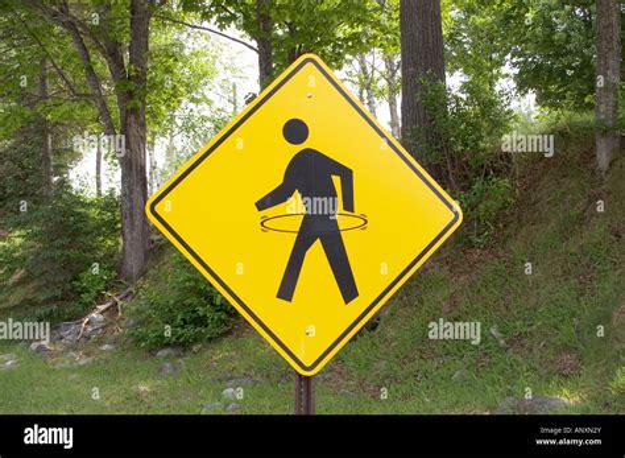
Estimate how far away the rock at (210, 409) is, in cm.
840.6
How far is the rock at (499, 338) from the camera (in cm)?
851.6
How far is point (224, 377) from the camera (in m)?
10.039
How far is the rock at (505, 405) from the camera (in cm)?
684.4
